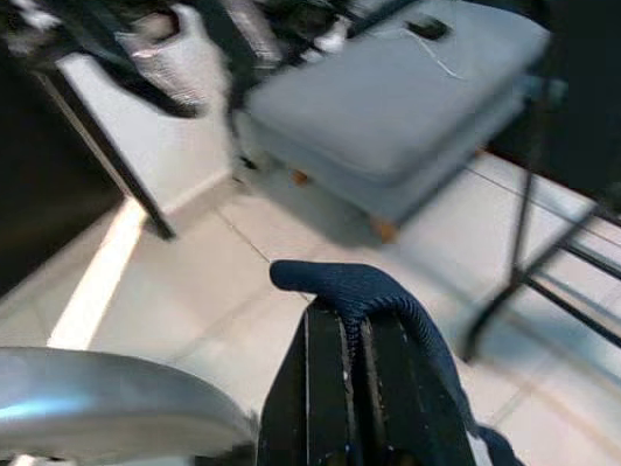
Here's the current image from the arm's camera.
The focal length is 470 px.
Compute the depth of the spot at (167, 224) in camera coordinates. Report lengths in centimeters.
128.8cm
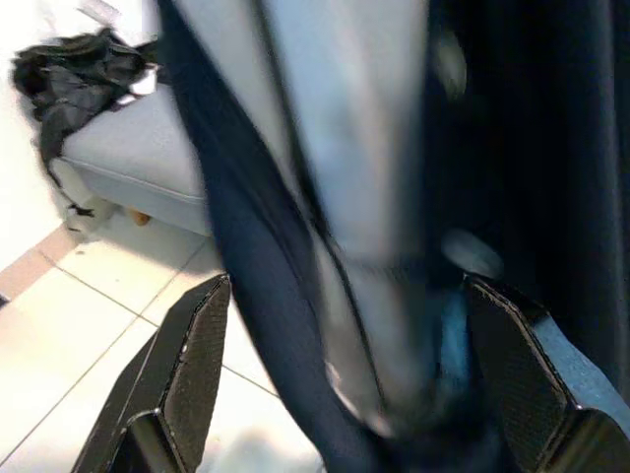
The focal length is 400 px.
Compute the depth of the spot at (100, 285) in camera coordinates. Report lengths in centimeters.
102.7cm
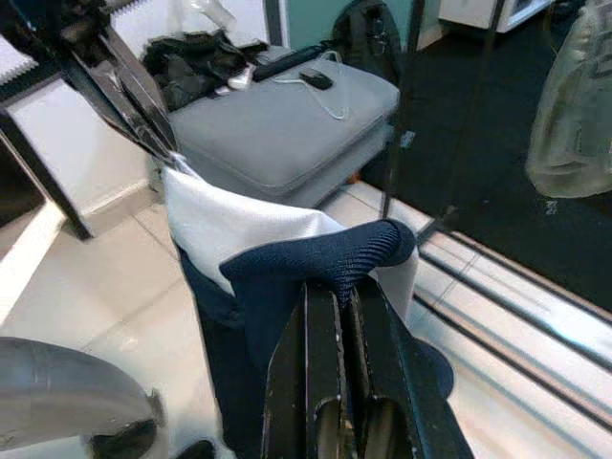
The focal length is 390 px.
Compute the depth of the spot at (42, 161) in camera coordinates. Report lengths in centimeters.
101.7cm
